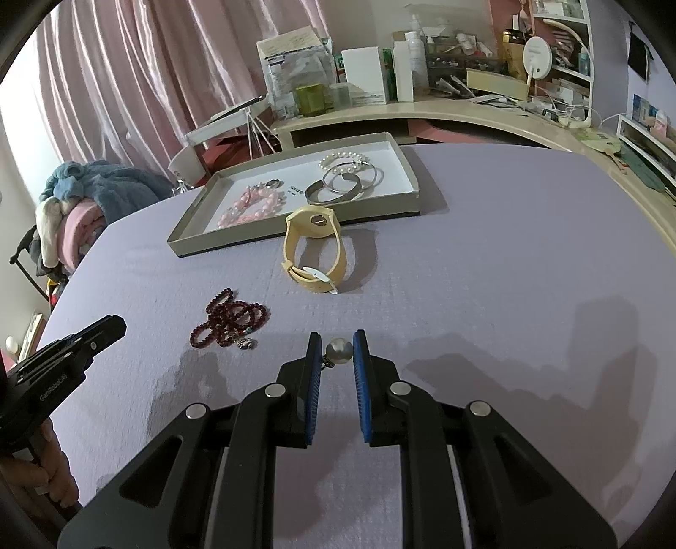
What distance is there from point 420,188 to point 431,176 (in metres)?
0.032

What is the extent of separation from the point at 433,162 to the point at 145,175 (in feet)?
4.144

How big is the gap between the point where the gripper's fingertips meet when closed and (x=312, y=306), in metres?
0.077

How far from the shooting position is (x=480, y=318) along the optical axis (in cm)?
16.4

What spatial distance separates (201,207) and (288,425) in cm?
36.8

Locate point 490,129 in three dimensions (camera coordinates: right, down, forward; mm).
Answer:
(402, -382, 521)

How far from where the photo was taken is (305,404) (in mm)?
71

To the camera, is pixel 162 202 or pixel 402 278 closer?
pixel 402 278

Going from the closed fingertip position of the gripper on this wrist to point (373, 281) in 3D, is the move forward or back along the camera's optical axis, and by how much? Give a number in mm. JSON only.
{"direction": "forward", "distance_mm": 77}

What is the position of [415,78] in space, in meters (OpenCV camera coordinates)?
(0.267, -0.677, 0.682)

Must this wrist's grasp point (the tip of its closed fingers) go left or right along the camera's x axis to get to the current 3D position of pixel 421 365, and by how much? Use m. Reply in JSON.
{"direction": "right", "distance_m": 0.052}

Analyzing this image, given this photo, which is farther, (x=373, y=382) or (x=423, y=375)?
(x=423, y=375)

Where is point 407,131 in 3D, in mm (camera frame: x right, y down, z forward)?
(206, -421, 663)

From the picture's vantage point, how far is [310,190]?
310mm

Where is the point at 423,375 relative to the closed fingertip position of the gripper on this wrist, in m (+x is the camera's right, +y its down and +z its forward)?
(0.053, 0.026, 0.019)

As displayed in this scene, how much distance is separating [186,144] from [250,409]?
0.793 m

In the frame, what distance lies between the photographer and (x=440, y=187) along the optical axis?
0.908ft

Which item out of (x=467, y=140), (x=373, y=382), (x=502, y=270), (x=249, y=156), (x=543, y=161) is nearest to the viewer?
(x=373, y=382)

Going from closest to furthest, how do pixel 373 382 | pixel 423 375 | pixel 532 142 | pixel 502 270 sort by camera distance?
pixel 373 382
pixel 423 375
pixel 502 270
pixel 532 142

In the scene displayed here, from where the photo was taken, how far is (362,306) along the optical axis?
19.3 centimetres

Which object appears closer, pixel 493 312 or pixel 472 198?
pixel 493 312

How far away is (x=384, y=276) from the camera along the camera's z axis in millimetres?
207

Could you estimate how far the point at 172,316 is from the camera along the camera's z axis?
226 mm

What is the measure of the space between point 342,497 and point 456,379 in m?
0.100

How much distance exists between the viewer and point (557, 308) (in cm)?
15.0

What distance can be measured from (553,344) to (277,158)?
0.428 m

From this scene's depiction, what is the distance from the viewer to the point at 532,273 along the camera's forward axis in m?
0.176
